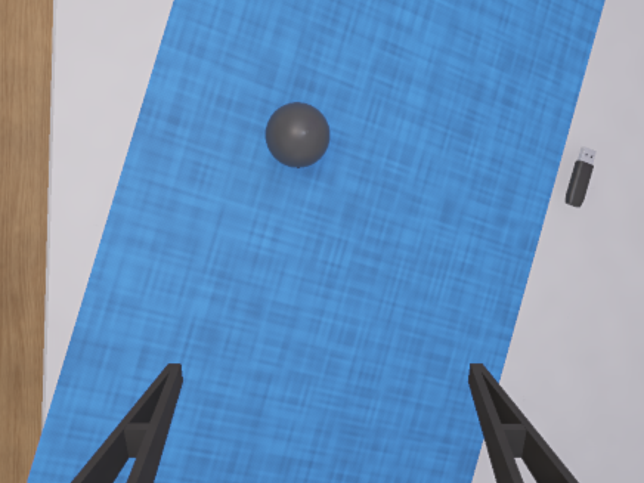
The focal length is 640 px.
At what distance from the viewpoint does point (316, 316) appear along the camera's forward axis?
0.455m

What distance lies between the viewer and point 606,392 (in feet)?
1.760

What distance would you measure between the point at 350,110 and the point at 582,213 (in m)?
0.215

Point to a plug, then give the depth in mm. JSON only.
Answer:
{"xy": [581, 177], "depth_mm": 506}

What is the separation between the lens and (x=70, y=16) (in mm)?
396

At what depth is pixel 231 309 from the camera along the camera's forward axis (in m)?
0.436

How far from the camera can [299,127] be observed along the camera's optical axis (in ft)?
1.311

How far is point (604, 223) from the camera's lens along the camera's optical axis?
0.526 metres

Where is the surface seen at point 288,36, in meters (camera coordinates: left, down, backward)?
(0.023, -0.140, -0.437)

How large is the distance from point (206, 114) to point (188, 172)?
40mm

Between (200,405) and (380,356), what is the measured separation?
13.3 centimetres

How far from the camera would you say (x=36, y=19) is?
1.090 m

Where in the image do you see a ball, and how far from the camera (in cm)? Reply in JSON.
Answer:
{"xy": [297, 135], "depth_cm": 40.0}

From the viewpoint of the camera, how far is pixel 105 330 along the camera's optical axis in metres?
0.412

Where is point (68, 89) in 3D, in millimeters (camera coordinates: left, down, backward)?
(156, -94, -398)
